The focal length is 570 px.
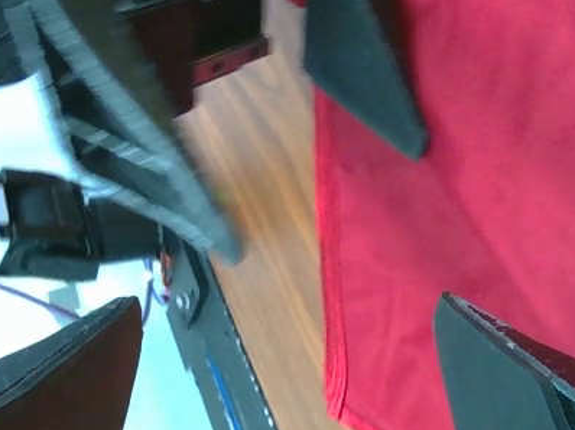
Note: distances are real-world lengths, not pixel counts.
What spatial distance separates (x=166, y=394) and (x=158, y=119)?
49.9 cm

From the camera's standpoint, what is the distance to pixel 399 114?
8.71 inches

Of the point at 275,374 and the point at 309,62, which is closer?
the point at 309,62

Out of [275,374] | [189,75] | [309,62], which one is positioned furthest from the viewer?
[275,374]

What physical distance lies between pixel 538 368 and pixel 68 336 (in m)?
0.09

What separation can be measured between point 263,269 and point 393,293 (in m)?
0.14

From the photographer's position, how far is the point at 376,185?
0.26 m

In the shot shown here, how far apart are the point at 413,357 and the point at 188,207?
5.06 inches

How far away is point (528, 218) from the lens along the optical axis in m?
0.19

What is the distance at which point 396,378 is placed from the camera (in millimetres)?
264

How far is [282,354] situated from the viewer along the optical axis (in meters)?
0.37

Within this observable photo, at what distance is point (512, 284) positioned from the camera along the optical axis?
201 mm

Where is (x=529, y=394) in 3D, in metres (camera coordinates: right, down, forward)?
(0.039, 0.029, 0.091)

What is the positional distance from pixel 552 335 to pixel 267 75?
221 mm

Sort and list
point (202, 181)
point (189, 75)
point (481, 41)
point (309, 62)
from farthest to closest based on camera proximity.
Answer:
point (309, 62)
point (189, 75)
point (481, 41)
point (202, 181)

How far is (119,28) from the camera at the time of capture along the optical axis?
0.558ft

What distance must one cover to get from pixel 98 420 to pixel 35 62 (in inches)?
4.82

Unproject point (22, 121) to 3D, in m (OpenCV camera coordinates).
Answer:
(-0.344, -0.121, 0.742)

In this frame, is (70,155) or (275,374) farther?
(275,374)

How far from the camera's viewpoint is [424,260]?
23.9cm

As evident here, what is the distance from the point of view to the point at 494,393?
10.6cm

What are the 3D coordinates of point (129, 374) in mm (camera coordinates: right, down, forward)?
(-38, 39, 136)

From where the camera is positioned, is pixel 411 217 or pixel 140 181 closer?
pixel 140 181
